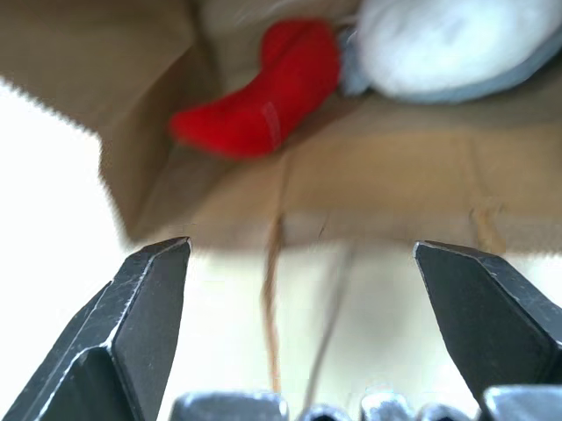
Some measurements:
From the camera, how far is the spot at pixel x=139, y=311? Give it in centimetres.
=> 6
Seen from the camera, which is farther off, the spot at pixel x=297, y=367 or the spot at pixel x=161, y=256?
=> spot at pixel x=297, y=367
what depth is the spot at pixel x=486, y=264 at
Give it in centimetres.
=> 7
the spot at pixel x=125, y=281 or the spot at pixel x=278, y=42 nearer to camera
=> spot at pixel x=125, y=281
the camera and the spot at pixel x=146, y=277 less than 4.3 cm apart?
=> nope
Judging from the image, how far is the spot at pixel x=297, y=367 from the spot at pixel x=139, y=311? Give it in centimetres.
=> 9
